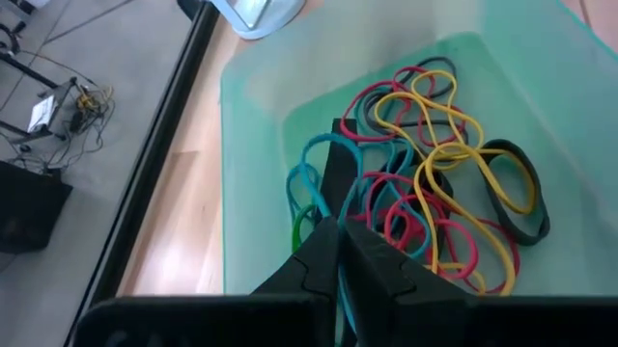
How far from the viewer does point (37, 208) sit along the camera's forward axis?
1.99 meters

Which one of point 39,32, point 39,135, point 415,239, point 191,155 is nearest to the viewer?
point 415,239

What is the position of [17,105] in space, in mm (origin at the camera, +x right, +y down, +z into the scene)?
(-2897, -701, 3053)

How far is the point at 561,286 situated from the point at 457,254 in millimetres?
46

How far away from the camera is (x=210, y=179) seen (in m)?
0.29

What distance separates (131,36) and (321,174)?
3.28m

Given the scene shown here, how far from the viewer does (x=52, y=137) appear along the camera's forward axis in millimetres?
2563

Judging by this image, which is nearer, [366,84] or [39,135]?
[366,84]

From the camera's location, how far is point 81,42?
330.7cm

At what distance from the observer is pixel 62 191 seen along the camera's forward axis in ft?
6.97

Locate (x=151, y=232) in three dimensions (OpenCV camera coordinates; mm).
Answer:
(-152, 53, 295)

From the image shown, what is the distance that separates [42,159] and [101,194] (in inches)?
40.19

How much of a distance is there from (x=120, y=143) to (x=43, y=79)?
4.963ft

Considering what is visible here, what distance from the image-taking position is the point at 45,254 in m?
1.98

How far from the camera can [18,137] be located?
2.57 meters

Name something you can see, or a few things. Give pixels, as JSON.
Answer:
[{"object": "teal rubber band", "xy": [311, 178]}]

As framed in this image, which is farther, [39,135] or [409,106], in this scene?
[39,135]

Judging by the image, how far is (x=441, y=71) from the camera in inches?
8.51
